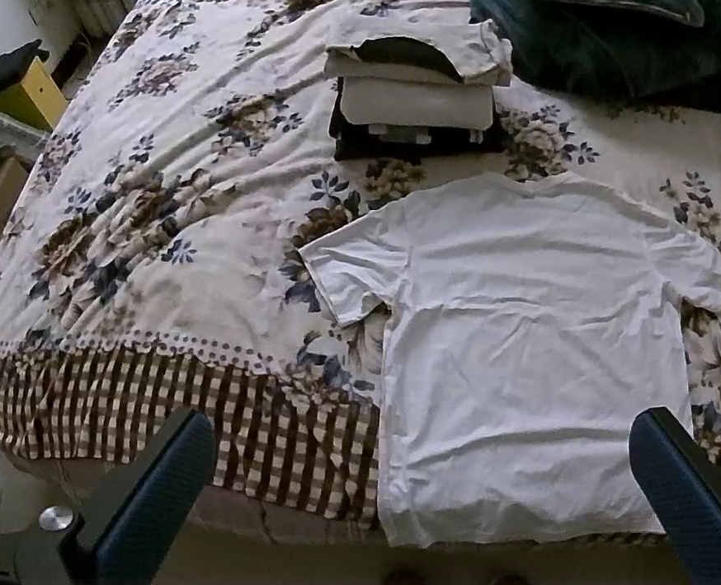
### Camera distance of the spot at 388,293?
0.811 meters or so.

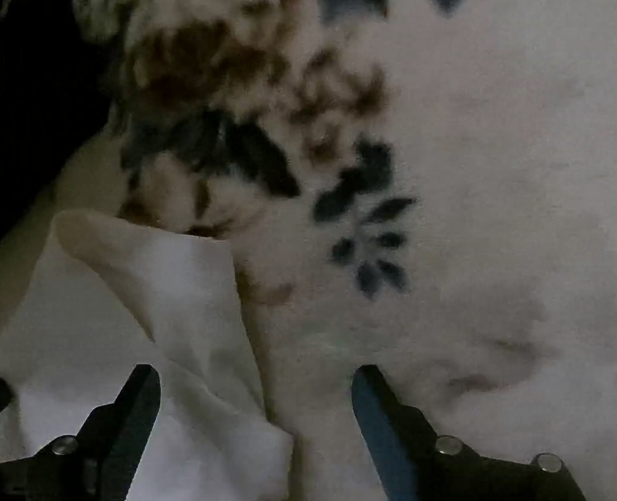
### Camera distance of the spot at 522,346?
0.075 meters or so.

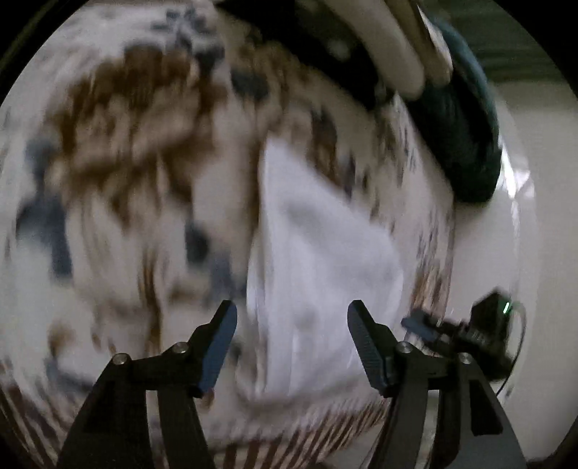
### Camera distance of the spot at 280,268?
0.229 meters or so.

